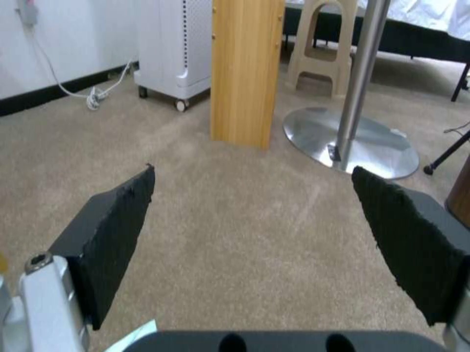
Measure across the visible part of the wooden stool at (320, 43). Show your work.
True size ≈ 31.1 cm
Edge pixels: (296, 40), (350, 48)
Size in pixels = √((350 - 296)² + (48 - 40)²) = 55 px
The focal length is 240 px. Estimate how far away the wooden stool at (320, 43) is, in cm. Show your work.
Distance = focal length · true size / size in pixels = 240 · 31.1 / 55 = 135.7 cm
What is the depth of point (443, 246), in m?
0.073
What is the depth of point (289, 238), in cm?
58.6
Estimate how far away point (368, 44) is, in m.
0.837
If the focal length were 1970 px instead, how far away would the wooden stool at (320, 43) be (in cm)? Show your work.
Distance = focal length · true size / size in pixels = 1970 · 31.1 / 55 = 1113.9 cm
